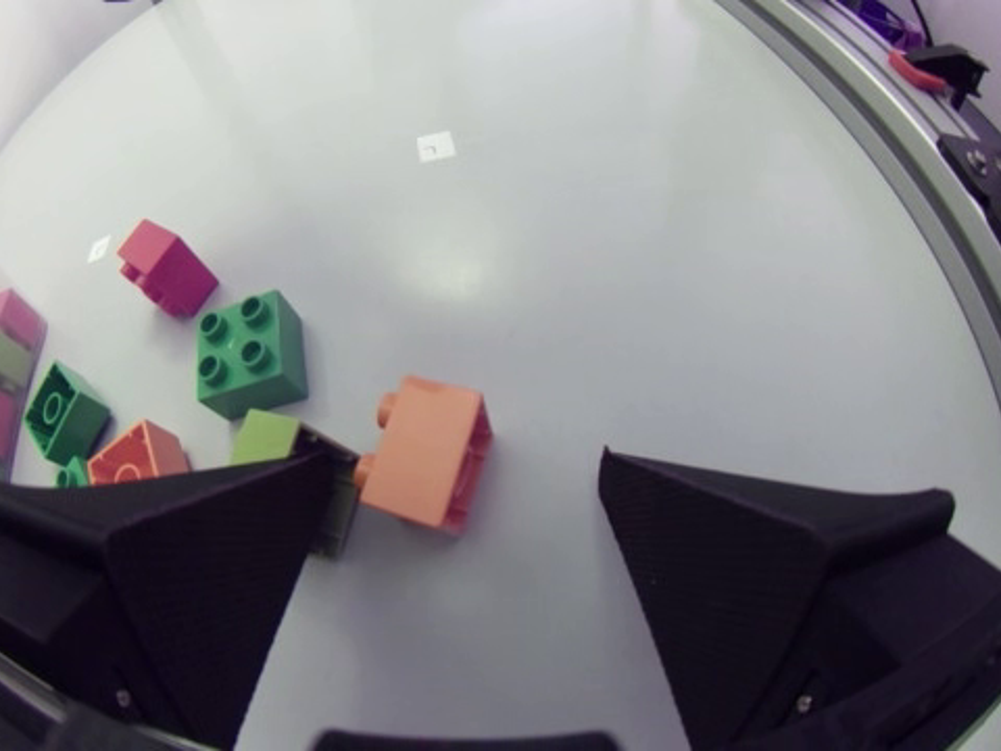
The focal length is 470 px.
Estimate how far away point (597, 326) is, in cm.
14.3
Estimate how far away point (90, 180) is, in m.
0.247
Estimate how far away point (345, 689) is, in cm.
10.2
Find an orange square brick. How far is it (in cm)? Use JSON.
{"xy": [416, 478], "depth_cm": 9.8}
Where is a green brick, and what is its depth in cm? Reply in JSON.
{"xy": [249, 332], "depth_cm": 13.7}
